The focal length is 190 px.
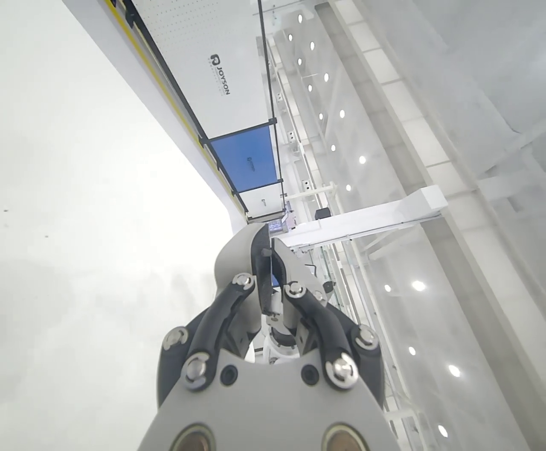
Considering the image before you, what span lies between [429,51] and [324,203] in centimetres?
301.6

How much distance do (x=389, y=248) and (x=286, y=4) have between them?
16.617 feet

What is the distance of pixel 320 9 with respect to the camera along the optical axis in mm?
3910

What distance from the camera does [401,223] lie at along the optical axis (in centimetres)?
300.1

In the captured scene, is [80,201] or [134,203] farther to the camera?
[134,203]

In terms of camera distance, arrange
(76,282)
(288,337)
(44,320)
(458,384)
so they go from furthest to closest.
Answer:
(458,384) → (288,337) → (76,282) → (44,320)

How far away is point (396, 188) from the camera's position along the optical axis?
3509 millimetres

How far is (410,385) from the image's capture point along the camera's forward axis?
379.2 centimetres

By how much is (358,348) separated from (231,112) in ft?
6.81

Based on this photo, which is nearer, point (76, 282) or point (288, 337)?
point (76, 282)

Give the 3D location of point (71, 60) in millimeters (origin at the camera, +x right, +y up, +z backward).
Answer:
(-215, 186, -208)

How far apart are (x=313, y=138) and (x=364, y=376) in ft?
19.41

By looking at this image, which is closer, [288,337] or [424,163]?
[288,337]

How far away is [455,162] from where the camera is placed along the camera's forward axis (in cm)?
292.7

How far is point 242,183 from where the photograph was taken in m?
2.65

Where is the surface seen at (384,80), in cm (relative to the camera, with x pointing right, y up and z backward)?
(210.1, 274.1, -344.8)

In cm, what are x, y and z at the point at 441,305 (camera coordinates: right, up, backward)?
(279.1, -118.9, -305.6)

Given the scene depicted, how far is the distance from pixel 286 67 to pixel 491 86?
4.18m

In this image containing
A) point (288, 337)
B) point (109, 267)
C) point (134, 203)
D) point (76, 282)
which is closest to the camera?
point (76, 282)

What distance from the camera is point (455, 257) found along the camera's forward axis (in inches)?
112.03

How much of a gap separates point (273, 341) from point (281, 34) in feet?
20.13

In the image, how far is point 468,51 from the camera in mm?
2557

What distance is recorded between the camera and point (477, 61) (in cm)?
248.6
